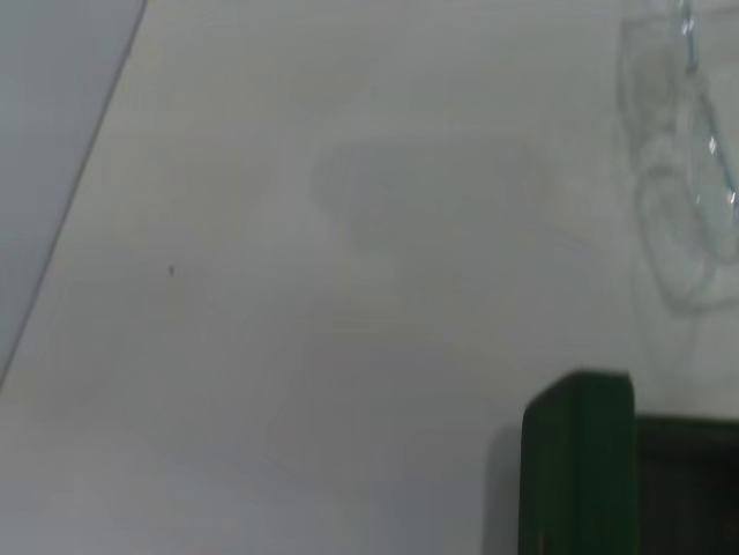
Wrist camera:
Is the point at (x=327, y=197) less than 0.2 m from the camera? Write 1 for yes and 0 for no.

0

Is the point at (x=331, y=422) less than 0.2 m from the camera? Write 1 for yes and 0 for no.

0

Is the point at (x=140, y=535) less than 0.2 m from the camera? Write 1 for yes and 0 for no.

0

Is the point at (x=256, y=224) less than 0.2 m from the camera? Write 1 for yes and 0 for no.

0

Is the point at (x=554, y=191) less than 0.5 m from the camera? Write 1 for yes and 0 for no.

1

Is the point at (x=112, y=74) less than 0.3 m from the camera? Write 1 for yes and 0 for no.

0

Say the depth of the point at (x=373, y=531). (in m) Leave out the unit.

0.268

